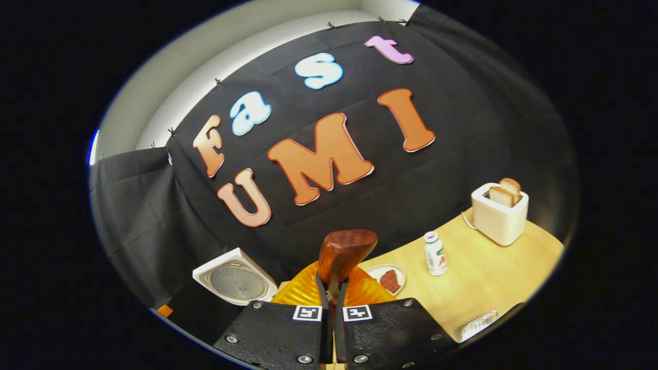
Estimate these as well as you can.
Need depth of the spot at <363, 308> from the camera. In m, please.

~0.062 m

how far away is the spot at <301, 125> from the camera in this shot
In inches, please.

~24.9 in

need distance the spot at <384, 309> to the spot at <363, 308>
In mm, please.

~11 mm

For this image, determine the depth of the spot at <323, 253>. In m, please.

~0.092 m

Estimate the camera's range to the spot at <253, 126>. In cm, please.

~65.7 cm

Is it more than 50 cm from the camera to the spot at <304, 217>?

yes

